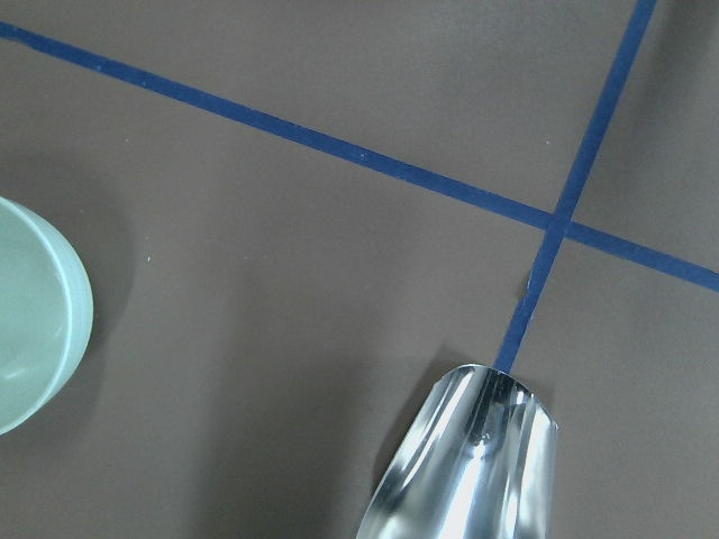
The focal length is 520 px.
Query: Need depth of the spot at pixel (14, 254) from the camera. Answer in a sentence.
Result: The z-distance from the camera to the spot at pixel (14, 254) is 31.2 cm.
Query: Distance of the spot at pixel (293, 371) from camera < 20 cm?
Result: No.
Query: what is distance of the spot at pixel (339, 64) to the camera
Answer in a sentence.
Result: Along the camera's viewing axis, the spot at pixel (339, 64) is 30.1 cm out.
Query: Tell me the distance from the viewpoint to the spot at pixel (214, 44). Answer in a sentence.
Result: As far as I can tell, the spot at pixel (214, 44) is 30.7 cm from the camera.
